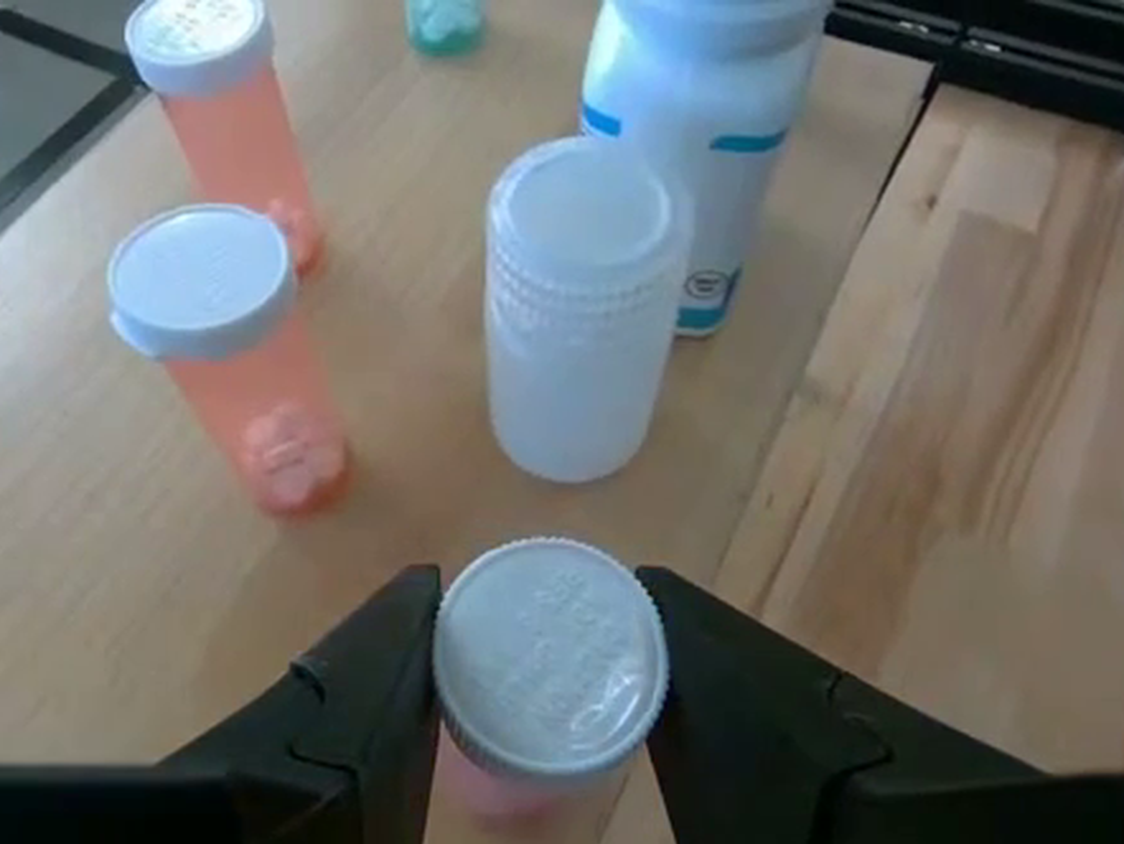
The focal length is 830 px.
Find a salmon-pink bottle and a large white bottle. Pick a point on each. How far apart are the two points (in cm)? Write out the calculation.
Salmon-pink bottle: at (202, 275), depth ~ 12.2 cm
Large white bottle: at (700, 67), depth ~ 13.2 cm
Difference in the image plane ~ 8.5 cm
Depth difference = 13.2 - 12.2 = 1.0 cm
Total distance = sqrt(difference in the image plane**2 + depth difference**2) = sqrt(8.5**2 + 1.0**2) = 8.6 cm
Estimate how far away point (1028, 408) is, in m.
0.337
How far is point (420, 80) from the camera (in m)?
0.230
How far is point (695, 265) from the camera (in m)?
0.162
